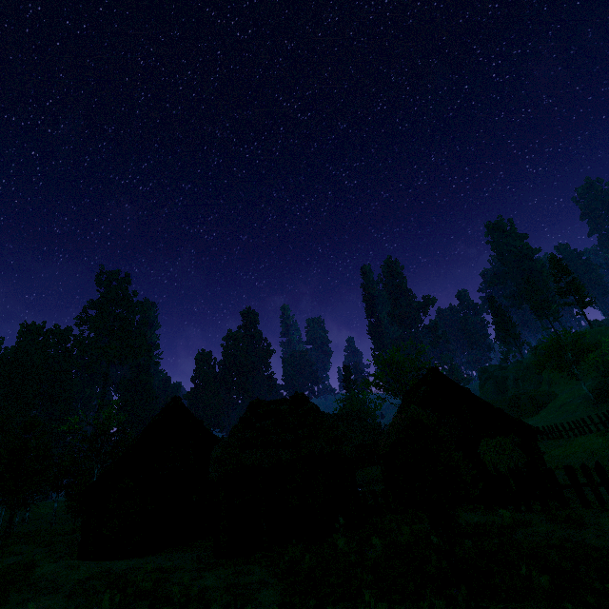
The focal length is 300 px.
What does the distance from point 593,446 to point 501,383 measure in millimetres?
48573

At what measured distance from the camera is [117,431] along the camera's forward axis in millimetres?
42375

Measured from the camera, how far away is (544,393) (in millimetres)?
52156

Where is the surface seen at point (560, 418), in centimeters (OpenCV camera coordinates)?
(3432, 1522, 4075)

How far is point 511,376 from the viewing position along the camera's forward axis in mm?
64500

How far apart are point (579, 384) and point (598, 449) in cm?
3492

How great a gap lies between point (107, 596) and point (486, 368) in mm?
83132

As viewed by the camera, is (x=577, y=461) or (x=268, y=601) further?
(x=577, y=461)

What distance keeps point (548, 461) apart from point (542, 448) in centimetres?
218

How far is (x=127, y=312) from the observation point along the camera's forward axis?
7919 cm

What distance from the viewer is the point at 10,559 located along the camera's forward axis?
17641 millimetres

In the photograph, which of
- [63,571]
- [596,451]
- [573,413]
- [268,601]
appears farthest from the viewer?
[573,413]

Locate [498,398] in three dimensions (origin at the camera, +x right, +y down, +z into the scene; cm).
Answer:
(3784, 1831, 5950)

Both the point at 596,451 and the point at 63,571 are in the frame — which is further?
the point at 596,451

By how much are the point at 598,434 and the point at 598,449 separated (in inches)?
82.2

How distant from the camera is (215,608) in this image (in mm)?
7109

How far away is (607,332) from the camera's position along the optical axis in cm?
5169

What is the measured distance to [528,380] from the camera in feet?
200

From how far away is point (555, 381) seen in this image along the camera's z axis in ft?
182

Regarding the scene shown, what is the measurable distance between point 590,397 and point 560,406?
787 centimetres

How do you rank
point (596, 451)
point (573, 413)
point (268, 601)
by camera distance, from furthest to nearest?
point (573, 413) > point (596, 451) > point (268, 601)

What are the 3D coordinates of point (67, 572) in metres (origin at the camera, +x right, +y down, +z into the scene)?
(-8.49, 9.58, 10.89)

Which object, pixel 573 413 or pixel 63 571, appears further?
pixel 573 413
